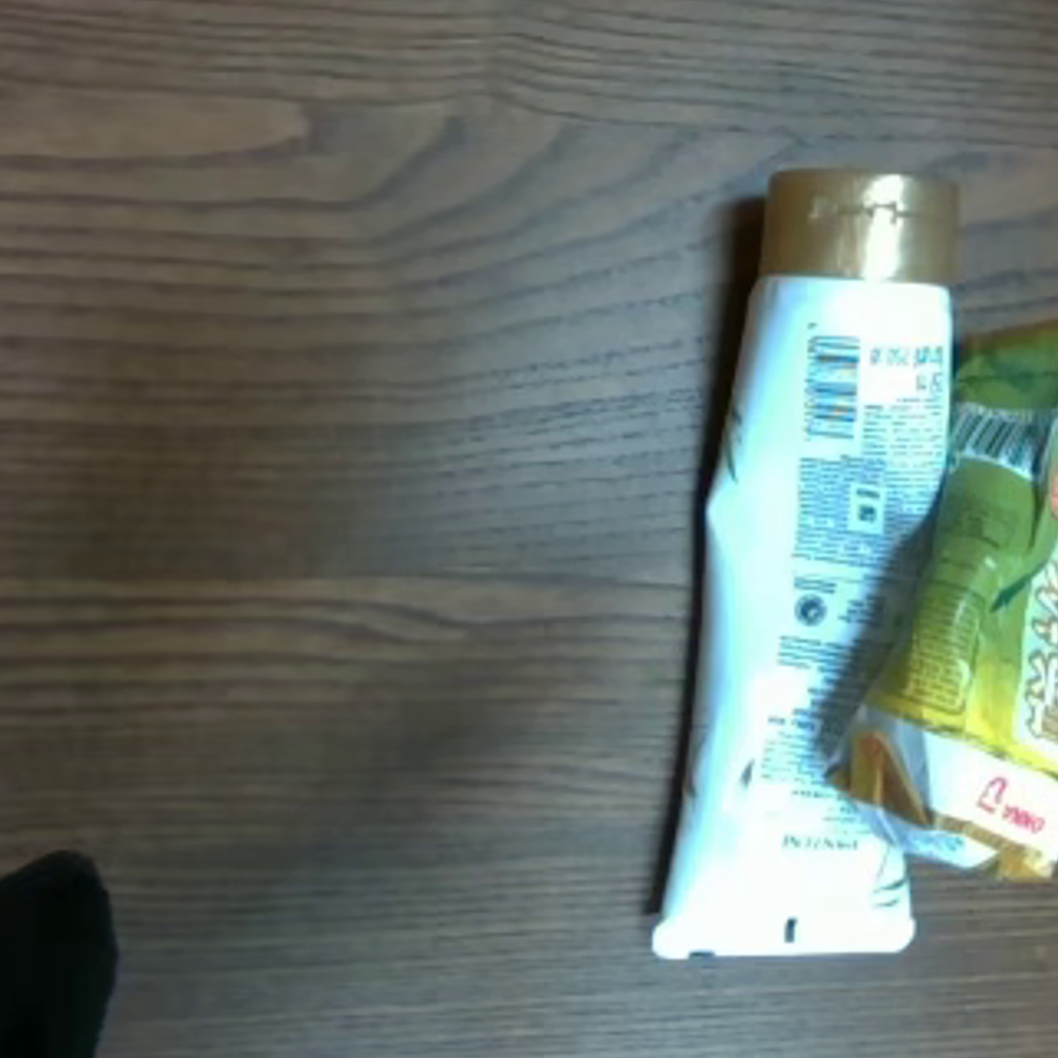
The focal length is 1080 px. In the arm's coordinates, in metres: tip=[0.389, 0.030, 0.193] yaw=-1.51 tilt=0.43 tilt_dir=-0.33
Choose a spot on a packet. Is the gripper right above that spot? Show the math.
Packet: pixel (973, 726)
Going straight down, the gripper lands at: (522, 621)
Gap right in the image ≈ 0.097 m
Gap up in the image ≈ -0.017 m
Image right, in the arm's axes = (cos(yaw), sin(yaw)) = (cos(-1.51), sin(-1.51)) = (0.061, -0.998)
Image up, in the arm's axes = (-sin(yaw), cos(yaw)) = (0.998, 0.061)
Move = gap right × image right + gap up × image up = 0.097 × (0.061, -0.998) + (-0.017) × (0.998, 0.061) = (-0.011, -0.098) m
Goal = tip + move = (0.389, 0.030) + (-0.011, -0.098) = (0.378, -0.068) m
Distance to move = √((-0.011)² + (-0.098)²) = 0.099 m
Lined up (within 0.02 m)? 0.099 ≥ 0.02, so no
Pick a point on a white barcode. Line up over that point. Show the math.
White barcode: pixel (835, 351)
Going straight down, the gripper lands at: (522, 621)
Gap right in the image ≈ 0.072 m
Gap up in the image ≈ 0.069 m
Image right, in the arm's axes = (cos(yaw), sin(yaw)) = (cos(-1.51), sin(-1.51)) = (0.061, -0.998)
Image up, in the arm's axes = (-sin(yaw), cos(yaw)) = (0.998, 0.061)
Move = gap right × image right + gap up × image up = 0.072 × (0.061, -0.998) + 0.069 × (0.998, 0.061) = (0.073, -0.068) m
Goal = tip + move = (0.389, 0.030) + (0.073, -0.068) = (0.462, -0.038) m
Distance to move = √(0.073² + (-0.068)²) = 0.100 m
Lined up before the move (within 0.02 m)? 0.100 ≥ 0.02, so no
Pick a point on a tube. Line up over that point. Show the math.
Tube: pixel (786, 884)
Going straight down, the gripper lands at: (522, 621)
Gap right in the image ≈ 0.069 m
Gap up in the image ≈ -0.070 m
Image right, in the arm's axes = (cos(yaw), sin(yaw)) = (cos(-1.51), sin(-1.51)) = (0.061, -0.998)
Image up, in the arm's axes = (-sin(yaw), cos(yaw)) = (0.998, 0.061)
Move = gap right × image right + gap up × image up = 0.069 × (0.061, -0.998) + (-0.070) × (0.998, 0.061) = (-0.066, -0.073) m
Goal = tip + move = (0.389, 0.030) + (-0.066, -0.073) = (0.323, -0.043) m
Distance to move = √((-0.066)² + (-0.073)²) = 0.098 m
Lined up before the move (within 0.02 m)? 0.098 ≥ 0.02, so no
